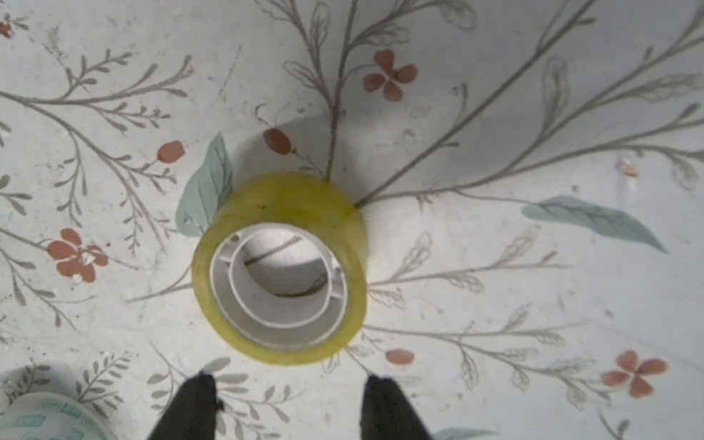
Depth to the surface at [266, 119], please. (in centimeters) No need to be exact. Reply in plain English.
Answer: The distance between the lens and the surface at [266, 119] is 12 centimeters.
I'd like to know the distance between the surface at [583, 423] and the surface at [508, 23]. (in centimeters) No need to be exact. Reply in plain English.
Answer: The vector from the surface at [583, 423] to the surface at [508, 23] has a length of 11 centimeters.
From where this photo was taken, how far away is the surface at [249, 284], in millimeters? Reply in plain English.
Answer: The surface at [249, 284] is at a depth of 139 millimeters.
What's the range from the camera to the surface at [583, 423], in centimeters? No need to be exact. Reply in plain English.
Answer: In camera coordinates, the surface at [583, 423] has a depth of 16 centimeters.
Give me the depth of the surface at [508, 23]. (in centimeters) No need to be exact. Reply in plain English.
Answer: The depth of the surface at [508, 23] is 11 centimeters.
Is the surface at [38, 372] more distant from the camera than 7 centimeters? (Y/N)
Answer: Y
